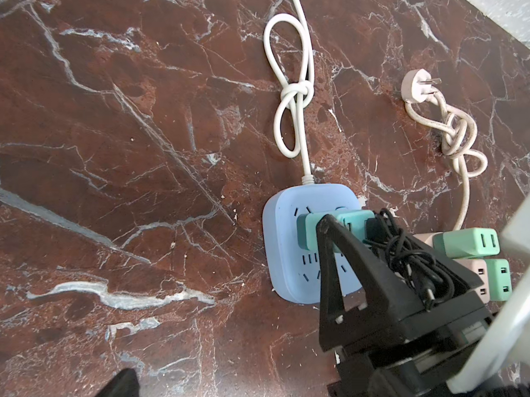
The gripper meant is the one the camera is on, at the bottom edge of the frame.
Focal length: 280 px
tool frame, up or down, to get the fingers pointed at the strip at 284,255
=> down
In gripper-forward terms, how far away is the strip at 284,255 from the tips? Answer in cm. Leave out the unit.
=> 13.9
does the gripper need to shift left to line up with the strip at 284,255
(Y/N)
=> N
